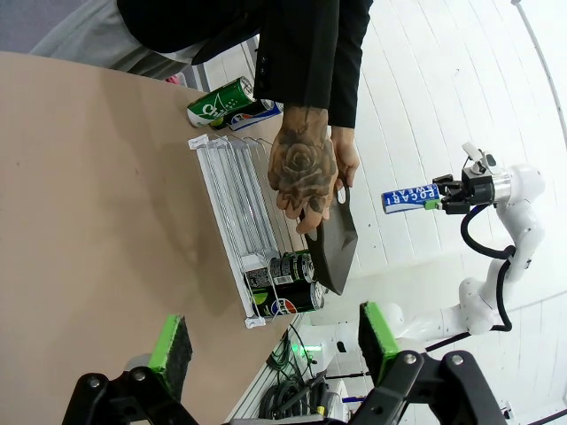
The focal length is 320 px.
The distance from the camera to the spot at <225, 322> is 54.1 cm.
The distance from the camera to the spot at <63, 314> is 27.2 cm.
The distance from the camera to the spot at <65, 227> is 30.1 cm.
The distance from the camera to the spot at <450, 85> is 139.3 cm.
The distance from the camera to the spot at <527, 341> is 147.8 cm.
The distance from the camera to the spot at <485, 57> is 128.1 cm.
